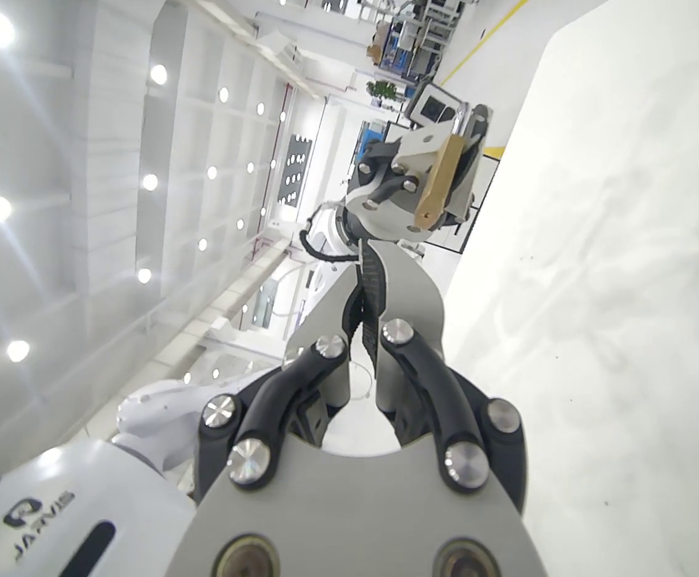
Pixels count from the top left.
**Depth to the bare tabletop at (597, 257), please. Give it in cm.**
28 cm

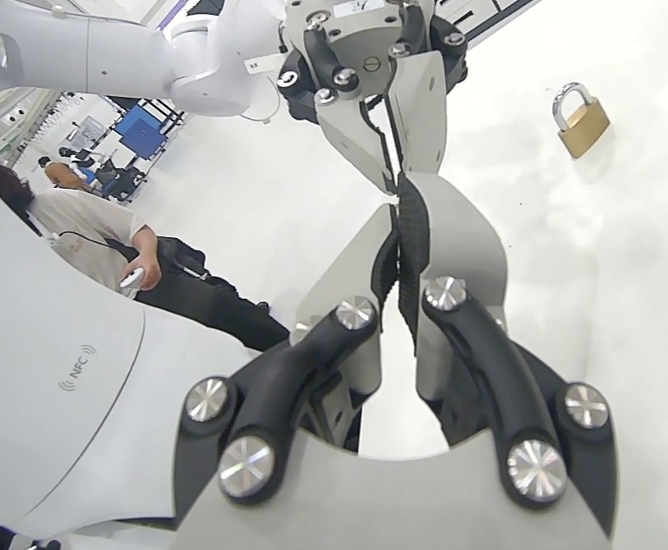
**Depth to the brass padlock at (583, 119), please. Give it in cm.**
29 cm

